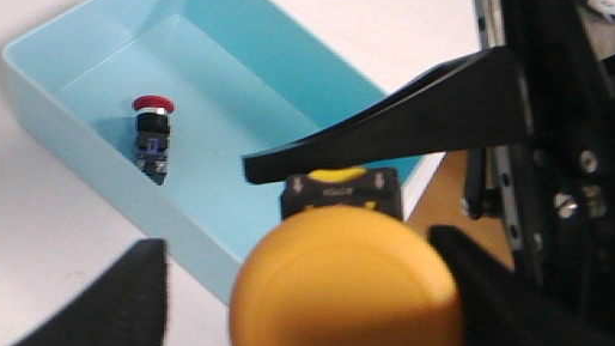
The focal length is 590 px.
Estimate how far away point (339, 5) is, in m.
0.763
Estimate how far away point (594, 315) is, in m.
0.153
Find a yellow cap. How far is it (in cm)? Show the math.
Pixel: (343, 311)
Edges: (230, 315), (461, 315)
Apparent size = 461 - 230 = 231 px
Physical size: about 3.7 cm
Depth = focal length * physical size / apparent size = 590 * 3.7 / 231 = 9.5 cm
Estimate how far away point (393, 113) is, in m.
0.154
